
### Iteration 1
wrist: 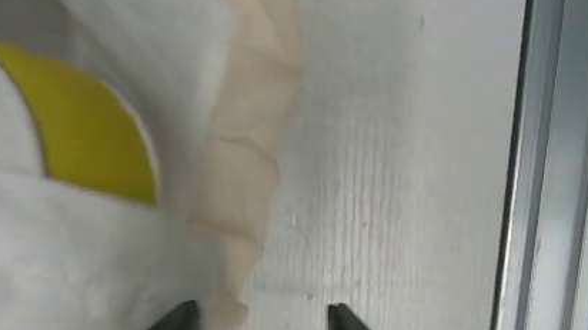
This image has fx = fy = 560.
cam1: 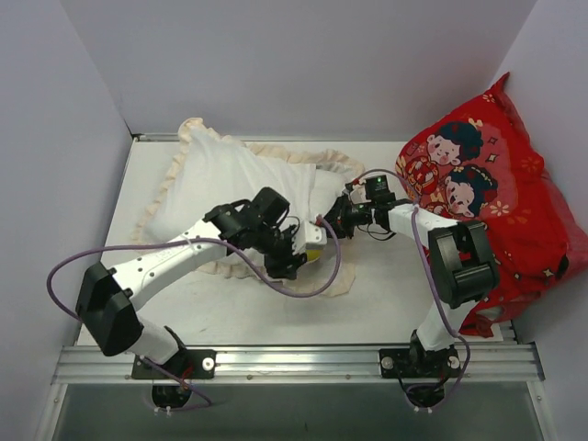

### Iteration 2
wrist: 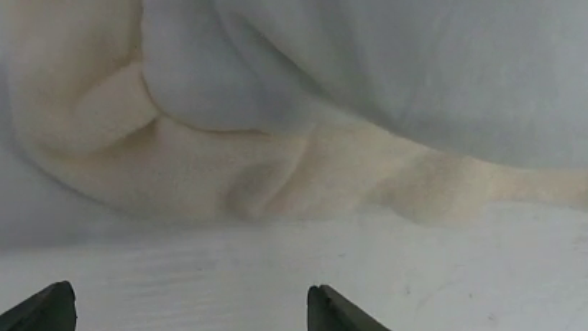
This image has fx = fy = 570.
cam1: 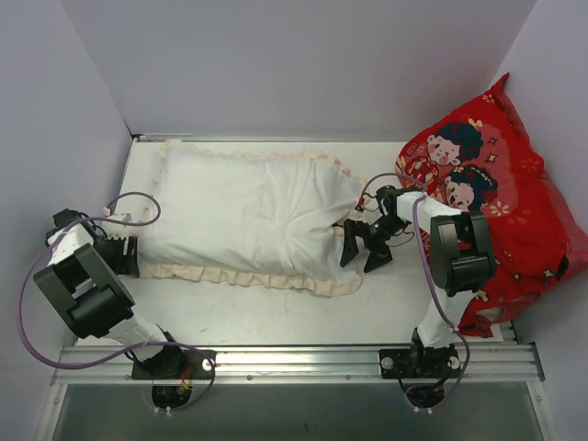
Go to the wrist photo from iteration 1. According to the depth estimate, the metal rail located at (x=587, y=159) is 31.1 cm from the camera.
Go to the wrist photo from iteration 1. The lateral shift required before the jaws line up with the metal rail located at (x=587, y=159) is 17.1 cm right.
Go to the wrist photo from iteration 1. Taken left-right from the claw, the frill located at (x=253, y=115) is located 1.4 cm left.
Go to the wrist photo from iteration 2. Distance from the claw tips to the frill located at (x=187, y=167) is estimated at 3.4 cm.
